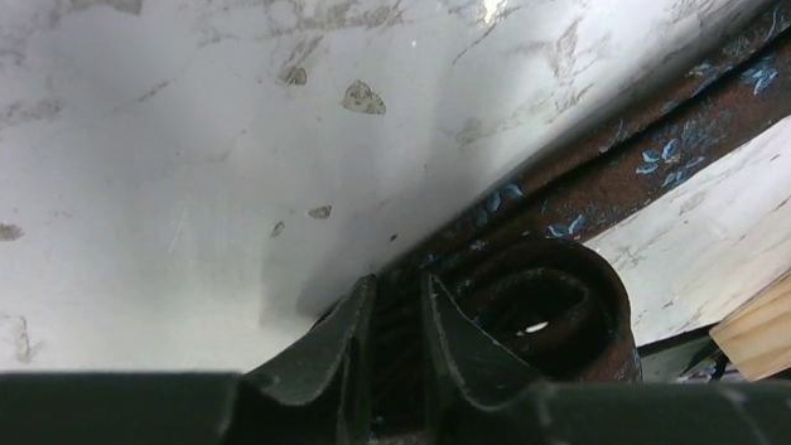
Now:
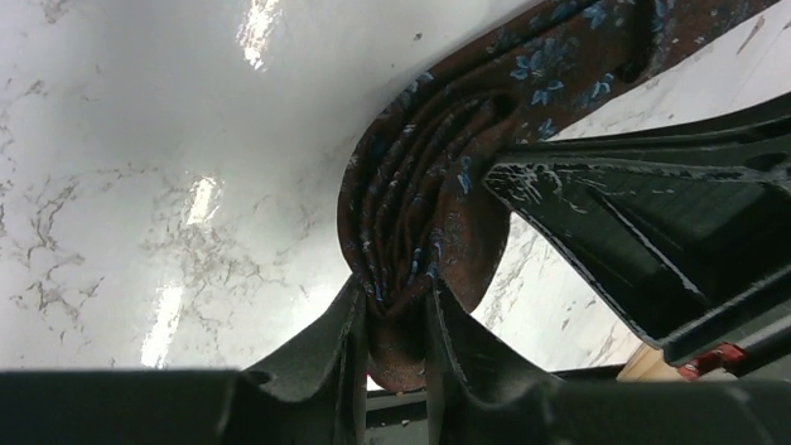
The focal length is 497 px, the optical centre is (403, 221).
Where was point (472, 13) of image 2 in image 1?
[456, 199]
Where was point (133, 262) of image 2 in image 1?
hidden
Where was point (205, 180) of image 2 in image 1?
hidden
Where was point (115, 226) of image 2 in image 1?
hidden
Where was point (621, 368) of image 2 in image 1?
[713, 325]
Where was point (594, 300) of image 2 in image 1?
[671, 302]
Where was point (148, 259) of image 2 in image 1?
hidden
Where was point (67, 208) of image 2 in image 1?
hidden
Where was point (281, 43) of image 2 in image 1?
[242, 296]
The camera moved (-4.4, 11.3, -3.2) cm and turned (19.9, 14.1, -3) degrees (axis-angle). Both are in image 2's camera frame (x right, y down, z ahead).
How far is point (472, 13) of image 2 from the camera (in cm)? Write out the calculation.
Match in image 1: (456, 199)
Lens distortion: small
Corrected for the turn = (456, 199) rotated by (-19.9, -14.1, 3) degrees = (328, 377)
Parallax in y = 377 − 13 = 364 px
Pixels from centre = 377 − 221 = 156 px
Depth = (focal length × move down − pixels from centre × move ahead) ÷ parallax = (497 × 11.3 − 156 × (-3.2)) ÷ 364 = (5616.1 − (-499.2)) ÷ 364 = 6115.3 ÷ 364 = 16.8 cm
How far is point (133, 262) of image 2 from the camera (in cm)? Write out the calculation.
Match in image 1: hidden, so can't triangulate
Depth by eye ≈ 15.6 cm
